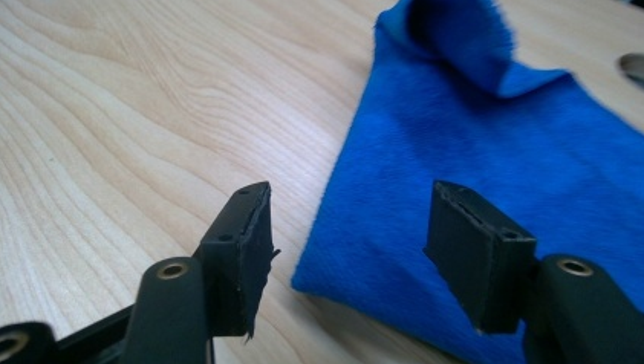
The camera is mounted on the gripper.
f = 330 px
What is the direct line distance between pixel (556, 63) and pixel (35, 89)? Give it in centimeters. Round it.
~32 centimeters

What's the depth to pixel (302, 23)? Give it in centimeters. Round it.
~24 centimeters

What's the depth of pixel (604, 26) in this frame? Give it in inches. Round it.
~10 inches

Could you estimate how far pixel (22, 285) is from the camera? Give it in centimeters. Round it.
~13 centimeters

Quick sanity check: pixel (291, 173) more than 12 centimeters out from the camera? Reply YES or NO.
YES

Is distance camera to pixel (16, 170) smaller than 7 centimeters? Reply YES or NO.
NO

